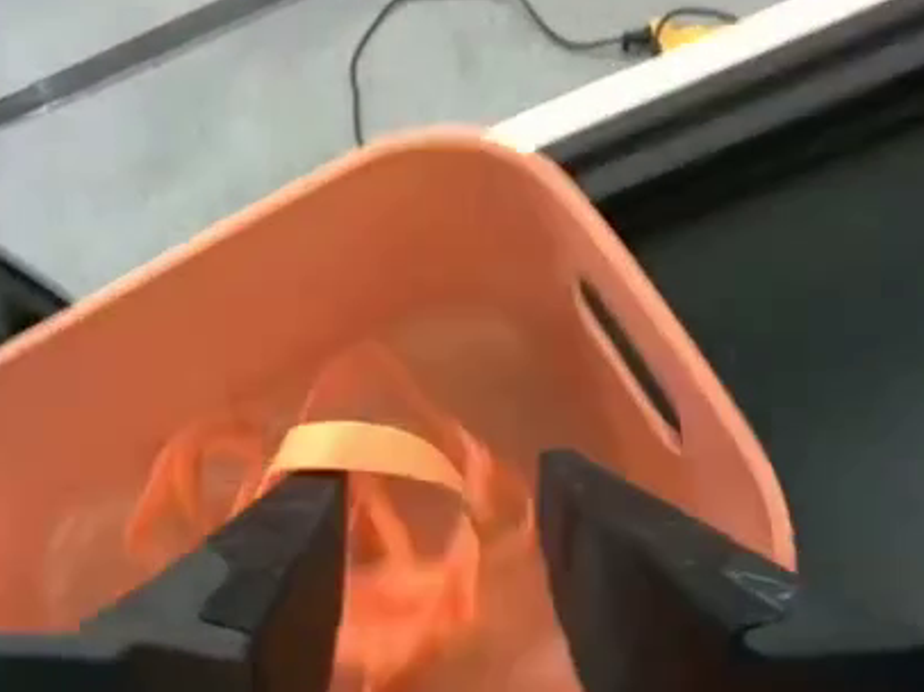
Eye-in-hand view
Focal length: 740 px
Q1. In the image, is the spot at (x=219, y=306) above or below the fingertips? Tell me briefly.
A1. The spot at (x=219, y=306) appears above the fingertips in the image.

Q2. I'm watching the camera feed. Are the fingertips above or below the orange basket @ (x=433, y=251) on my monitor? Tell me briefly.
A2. The fingertips appear below the orange basket @ (x=433, y=251) in the image.

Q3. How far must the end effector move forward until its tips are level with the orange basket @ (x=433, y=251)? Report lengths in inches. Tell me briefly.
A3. Still 2.1 in.

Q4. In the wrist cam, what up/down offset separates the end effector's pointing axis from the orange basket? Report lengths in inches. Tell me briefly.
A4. 0.9 in up relative to the gripper axis.

